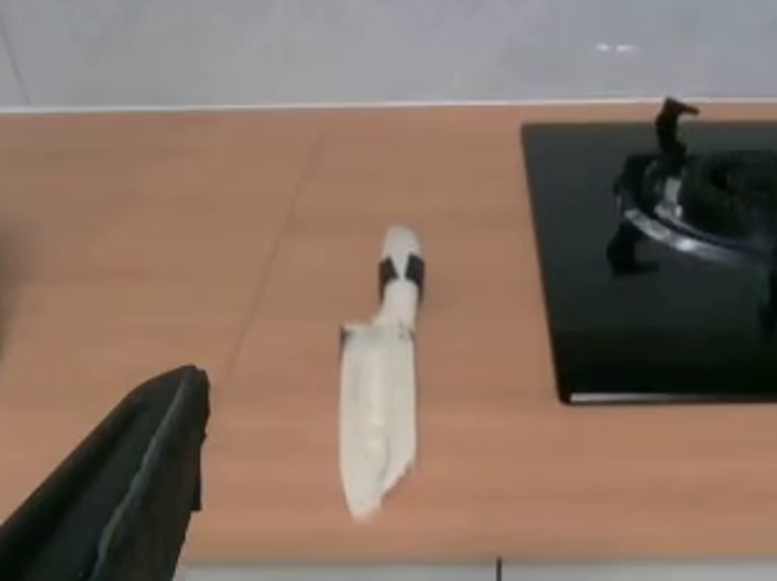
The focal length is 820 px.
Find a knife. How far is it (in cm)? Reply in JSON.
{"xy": [379, 341], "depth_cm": 47.8}
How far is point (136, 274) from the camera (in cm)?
55.8
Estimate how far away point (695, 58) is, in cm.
87.2
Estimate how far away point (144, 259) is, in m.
0.572
